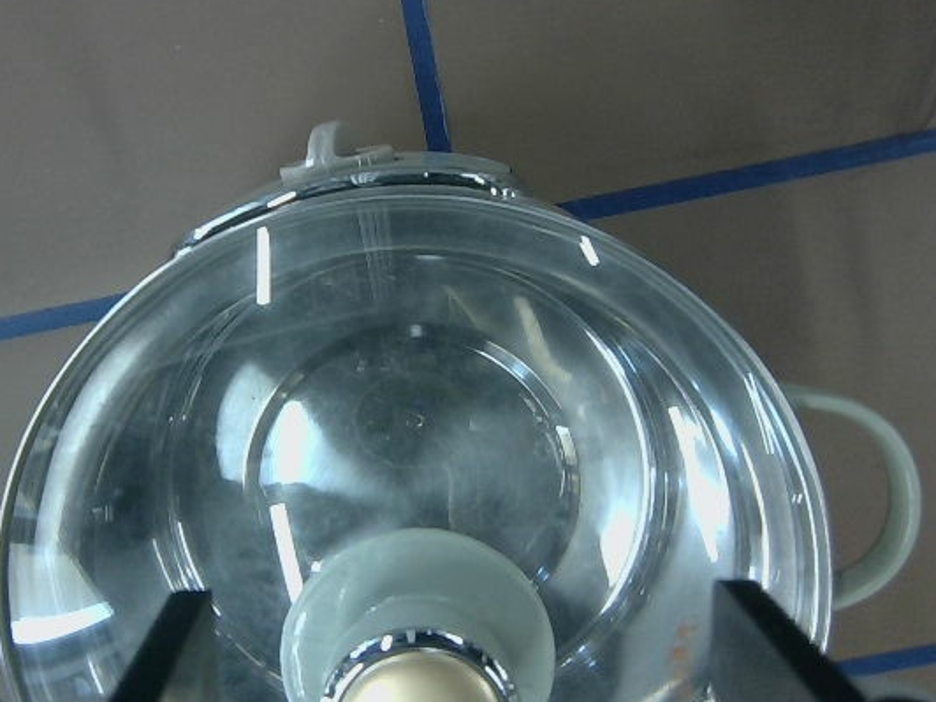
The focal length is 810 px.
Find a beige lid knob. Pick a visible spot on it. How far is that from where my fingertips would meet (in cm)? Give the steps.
Where the fingertips would meet: at (458, 599), depth ≈ 16.0 cm
Beige lid knob: at (414, 685), depth ≈ 17.6 cm
Ahead = object depth - fingertip depth = 17.6 - 16.0 = 1.6 cm
Right of the fingertips ≈ -0.8 cm
Down from the fingertips ≈ 2.5 cm
Distance = √(ahead² + right² + down²) = √(1.6² + (-0.8)² + 2.5²) = 3.1 cm
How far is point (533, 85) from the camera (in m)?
0.346
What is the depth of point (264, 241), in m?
0.230
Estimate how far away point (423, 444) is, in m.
0.308
